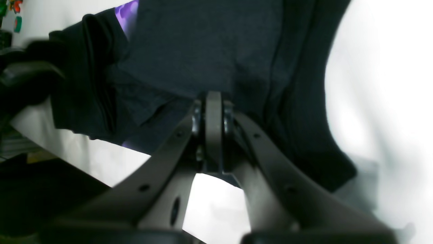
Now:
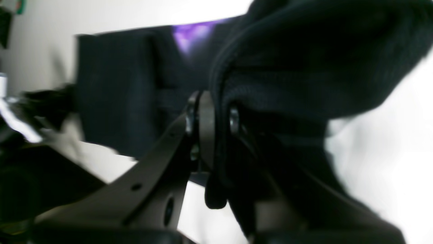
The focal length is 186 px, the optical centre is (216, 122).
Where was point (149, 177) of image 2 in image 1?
on the gripper
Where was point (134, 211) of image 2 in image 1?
on the gripper
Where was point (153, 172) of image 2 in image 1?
on the gripper
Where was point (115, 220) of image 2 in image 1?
on the gripper
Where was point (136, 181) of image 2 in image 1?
on the gripper
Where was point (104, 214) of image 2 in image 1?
on the gripper
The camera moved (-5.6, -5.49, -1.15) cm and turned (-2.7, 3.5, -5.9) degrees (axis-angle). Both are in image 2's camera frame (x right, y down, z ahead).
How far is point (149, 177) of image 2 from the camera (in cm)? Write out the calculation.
Same point in image 1: it moves with the camera, so can't triangulate
Estimated depth ~ 6.1 cm
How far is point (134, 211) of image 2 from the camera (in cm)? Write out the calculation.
Same point in image 1: it moves with the camera, so can't triangulate
Estimated depth ~ 4.8 cm
